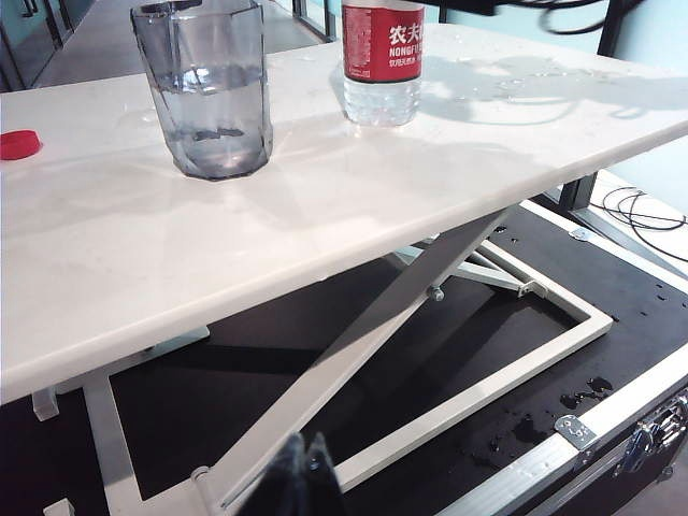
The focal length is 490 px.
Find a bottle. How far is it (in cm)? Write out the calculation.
Position in the image: (383, 29)
Opposite edges: (344, 62), (420, 62)
Size in the image = 420 - 344 = 76 px
Physical size ≈ 6.3 cm
Distance = focal length · physical size / size in the image = 490 · 6.3 / 76 = 40.6 cm
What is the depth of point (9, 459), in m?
0.525
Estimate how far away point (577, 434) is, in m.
0.522
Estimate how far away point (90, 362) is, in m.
0.222
